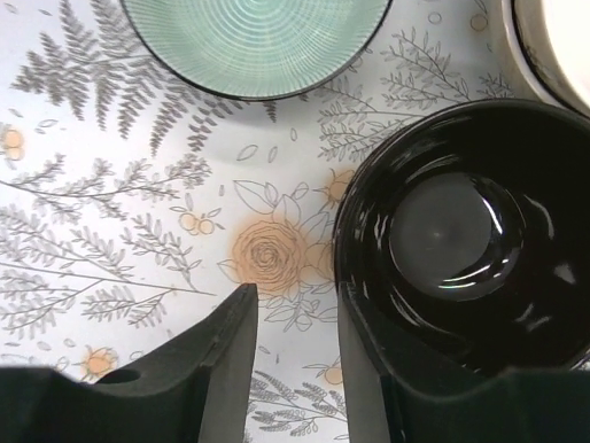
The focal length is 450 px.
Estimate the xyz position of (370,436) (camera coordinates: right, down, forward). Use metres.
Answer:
(0.015, 0.043, 0.087)

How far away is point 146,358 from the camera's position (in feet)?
0.281

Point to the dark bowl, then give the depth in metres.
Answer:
(496,236), 0.202 metres

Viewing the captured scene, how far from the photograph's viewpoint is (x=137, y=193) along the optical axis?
0.806ft

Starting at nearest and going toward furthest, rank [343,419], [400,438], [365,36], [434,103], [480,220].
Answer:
[400,438]
[365,36]
[480,220]
[434,103]
[343,419]

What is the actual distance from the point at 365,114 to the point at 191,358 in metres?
0.181

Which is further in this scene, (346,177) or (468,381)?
(346,177)

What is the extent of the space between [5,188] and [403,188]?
0.700 ft

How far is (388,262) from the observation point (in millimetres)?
205

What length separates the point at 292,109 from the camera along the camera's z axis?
0.776 ft

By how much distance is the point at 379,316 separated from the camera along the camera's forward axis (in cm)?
10.9

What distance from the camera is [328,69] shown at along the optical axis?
18.1cm

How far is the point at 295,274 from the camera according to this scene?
247 mm

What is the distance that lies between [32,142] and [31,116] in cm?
1.4

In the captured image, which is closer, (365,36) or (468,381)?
(468,381)

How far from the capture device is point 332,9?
8.28 inches

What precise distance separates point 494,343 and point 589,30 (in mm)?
137

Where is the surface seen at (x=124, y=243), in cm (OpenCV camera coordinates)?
(-9.4, 1.2, 24.9)
